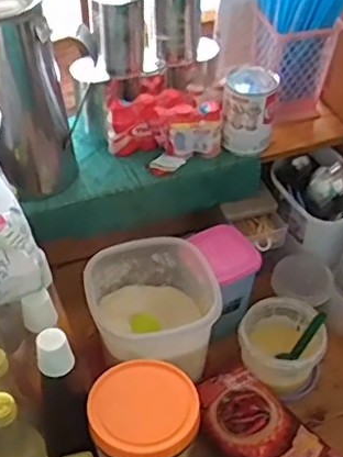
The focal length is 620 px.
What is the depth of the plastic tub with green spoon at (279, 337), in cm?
90.4
